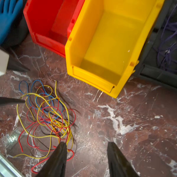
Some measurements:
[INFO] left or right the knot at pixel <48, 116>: Left
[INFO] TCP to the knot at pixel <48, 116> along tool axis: 14.7 centimeters
